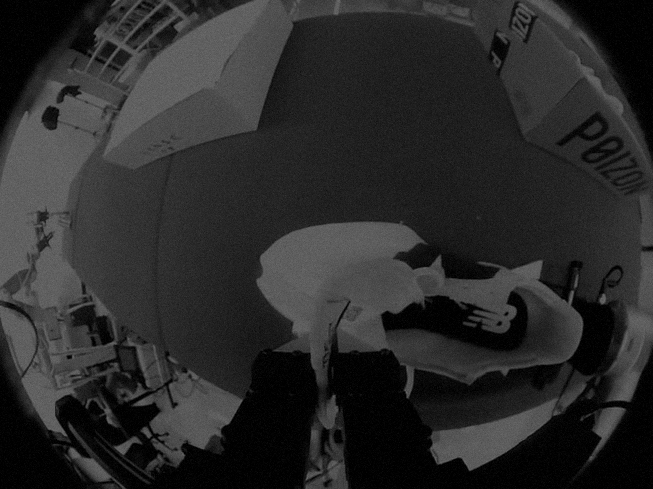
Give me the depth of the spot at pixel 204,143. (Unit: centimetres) 26.6
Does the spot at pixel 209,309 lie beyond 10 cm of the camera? yes
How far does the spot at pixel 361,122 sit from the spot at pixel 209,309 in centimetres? 30.7
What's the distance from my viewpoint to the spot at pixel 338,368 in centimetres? 7.6
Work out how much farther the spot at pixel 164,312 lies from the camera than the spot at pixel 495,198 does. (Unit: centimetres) 10.3
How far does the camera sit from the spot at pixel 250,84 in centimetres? 20.1
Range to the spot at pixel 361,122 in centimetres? 21.5
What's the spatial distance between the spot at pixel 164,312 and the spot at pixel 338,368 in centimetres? 35.9
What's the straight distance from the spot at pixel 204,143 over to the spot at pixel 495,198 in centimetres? 40.2
